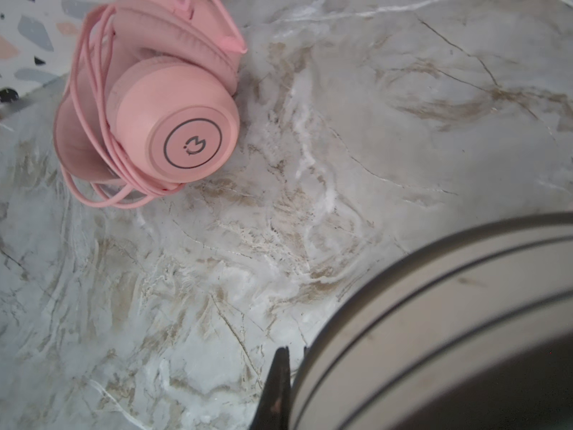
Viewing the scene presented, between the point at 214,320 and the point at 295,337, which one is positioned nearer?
the point at 295,337

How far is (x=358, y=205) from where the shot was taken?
0.229 m

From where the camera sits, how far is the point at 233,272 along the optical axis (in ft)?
0.834

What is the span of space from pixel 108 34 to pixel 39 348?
1.132 feet

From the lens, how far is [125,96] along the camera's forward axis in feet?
0.591

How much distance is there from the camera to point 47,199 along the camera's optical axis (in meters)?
0.325

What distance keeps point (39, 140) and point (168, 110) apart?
28.1 cm

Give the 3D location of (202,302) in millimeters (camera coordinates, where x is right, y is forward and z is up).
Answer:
(-89, 259, -88)

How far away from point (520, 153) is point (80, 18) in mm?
481

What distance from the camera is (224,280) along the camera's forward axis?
0.256m

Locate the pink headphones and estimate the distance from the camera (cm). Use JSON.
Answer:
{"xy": [154, 111], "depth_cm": 18.1}

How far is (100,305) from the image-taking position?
0.291 m

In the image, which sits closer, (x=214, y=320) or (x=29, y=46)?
(x=214, y=320)

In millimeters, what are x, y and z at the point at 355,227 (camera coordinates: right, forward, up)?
(67, 228, -12)

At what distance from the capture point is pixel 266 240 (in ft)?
0.815

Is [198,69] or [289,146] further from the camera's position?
[289,146]

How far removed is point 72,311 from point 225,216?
221mm

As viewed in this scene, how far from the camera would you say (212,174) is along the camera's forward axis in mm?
271
